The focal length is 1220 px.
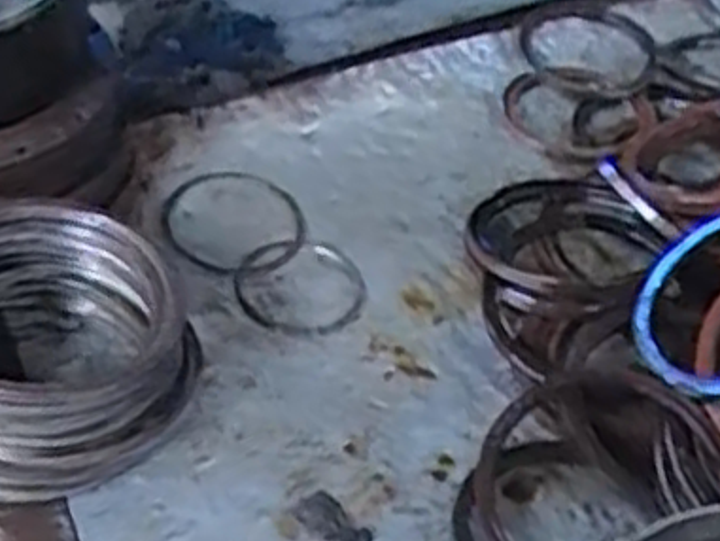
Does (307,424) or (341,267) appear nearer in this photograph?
(307,424)

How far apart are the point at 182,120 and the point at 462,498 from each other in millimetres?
627

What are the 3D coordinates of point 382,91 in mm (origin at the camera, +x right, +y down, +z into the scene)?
(26, -210, 1435)

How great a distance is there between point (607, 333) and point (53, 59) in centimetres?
57.5

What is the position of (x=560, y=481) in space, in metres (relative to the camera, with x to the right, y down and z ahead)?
(0.168, 0.178, 1.059)

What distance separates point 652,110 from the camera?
143.2 cm

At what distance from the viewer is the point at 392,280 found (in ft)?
4.07

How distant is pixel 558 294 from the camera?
3.806 ft

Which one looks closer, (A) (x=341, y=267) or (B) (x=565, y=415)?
(B) (x=565, y=415)

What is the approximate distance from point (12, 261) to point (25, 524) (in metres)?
0.26

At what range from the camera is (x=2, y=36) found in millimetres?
1071

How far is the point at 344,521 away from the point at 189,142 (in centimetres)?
57.1

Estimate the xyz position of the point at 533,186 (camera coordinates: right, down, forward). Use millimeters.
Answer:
(184, -90, 1319)

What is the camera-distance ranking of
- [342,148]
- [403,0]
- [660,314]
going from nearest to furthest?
[660,314]
[342,148]
[403,0]

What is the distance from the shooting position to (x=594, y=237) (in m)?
1.26

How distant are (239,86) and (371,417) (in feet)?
1.71

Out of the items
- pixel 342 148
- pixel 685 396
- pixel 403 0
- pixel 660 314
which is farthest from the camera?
pixel 403 0

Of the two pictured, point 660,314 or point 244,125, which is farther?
point 244,125

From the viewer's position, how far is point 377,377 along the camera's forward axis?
1.12m

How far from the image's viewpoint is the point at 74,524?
0.95 m

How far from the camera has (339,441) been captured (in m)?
1.06

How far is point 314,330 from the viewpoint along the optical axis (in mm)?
1166

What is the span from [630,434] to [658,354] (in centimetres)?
7.4
